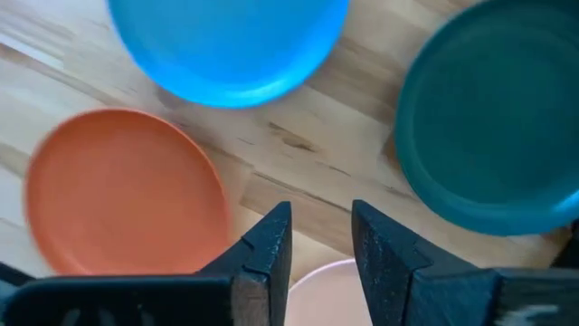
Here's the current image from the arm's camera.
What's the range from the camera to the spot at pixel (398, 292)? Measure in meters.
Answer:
Roughly 0.068 m.
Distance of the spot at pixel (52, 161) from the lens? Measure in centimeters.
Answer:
Roughly 27.4 cm.
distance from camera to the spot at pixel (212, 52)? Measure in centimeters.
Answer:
Roughly 26.2 cm.
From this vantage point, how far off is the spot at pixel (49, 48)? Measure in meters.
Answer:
Roughly 0.278 m.
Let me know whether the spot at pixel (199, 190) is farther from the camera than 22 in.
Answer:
No.
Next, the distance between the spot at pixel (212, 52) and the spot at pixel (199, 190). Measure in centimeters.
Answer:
Roughly 12.9 cm.
